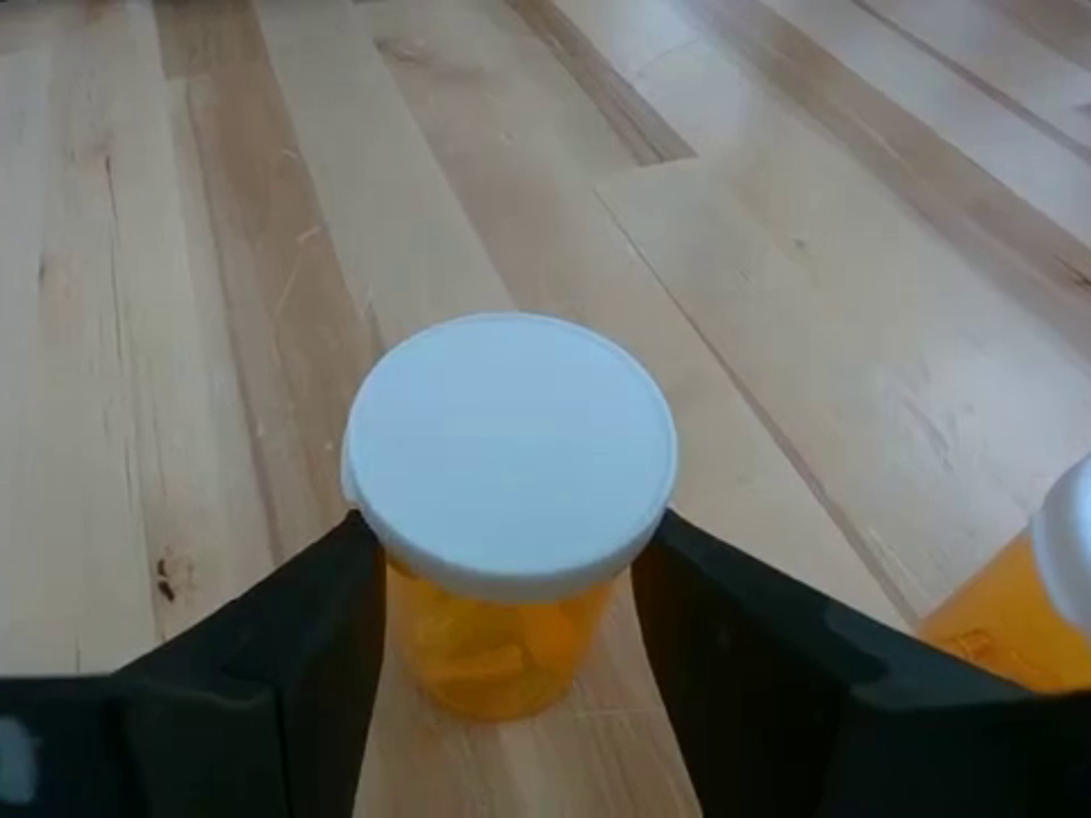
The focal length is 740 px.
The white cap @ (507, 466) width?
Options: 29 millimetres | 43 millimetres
43 millimetres
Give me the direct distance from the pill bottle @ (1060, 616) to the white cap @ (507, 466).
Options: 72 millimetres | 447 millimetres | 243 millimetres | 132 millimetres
72 millimetres
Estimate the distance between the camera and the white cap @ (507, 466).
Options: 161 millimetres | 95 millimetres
95 millimetres
